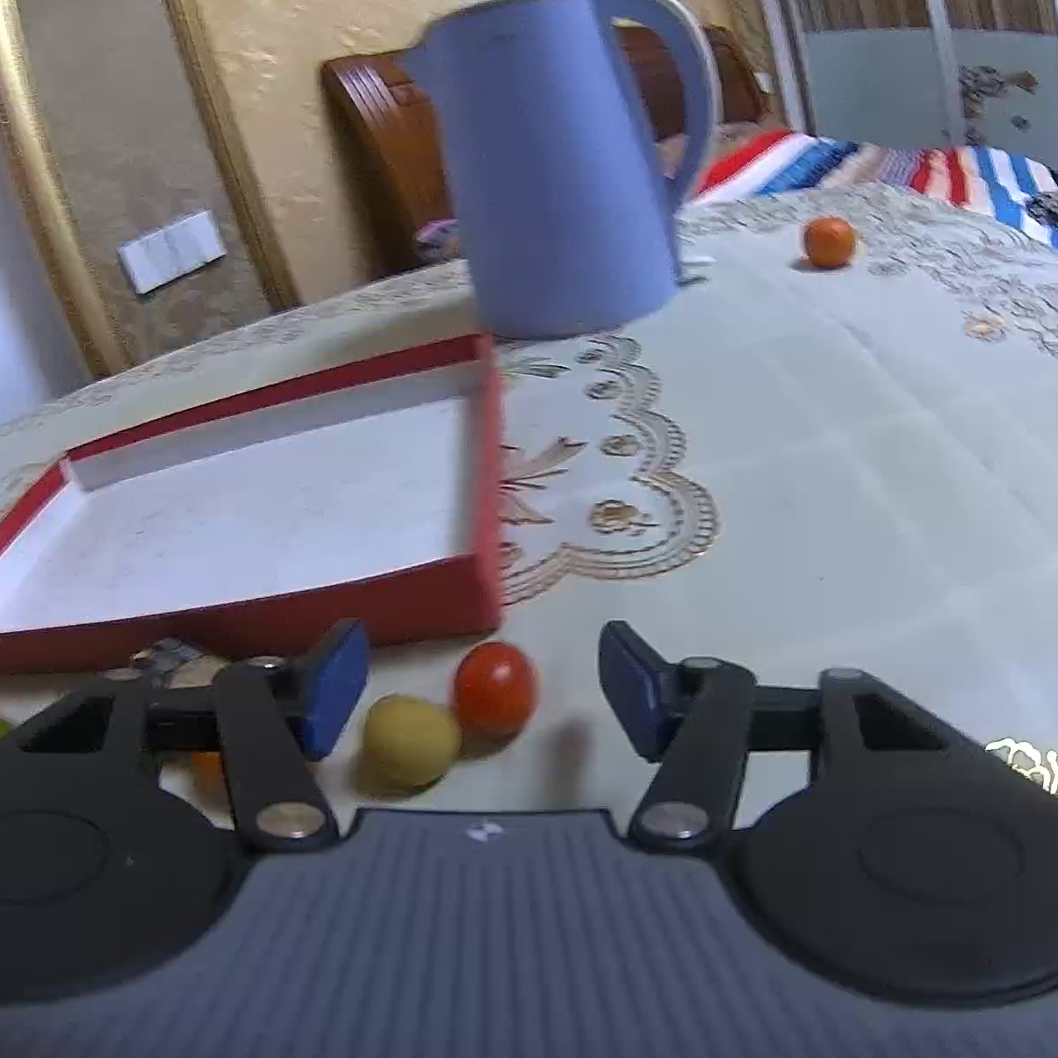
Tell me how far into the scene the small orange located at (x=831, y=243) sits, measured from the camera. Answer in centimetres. about 41.0 centimetres
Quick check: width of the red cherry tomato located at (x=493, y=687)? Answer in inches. about 0.9 inches
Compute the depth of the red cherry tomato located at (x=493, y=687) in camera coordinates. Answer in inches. about 6.9 inches
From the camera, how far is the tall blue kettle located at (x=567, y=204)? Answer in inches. about 15.3 inches
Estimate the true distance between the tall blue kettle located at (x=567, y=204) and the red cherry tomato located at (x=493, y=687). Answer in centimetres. about 31.8 centimetres
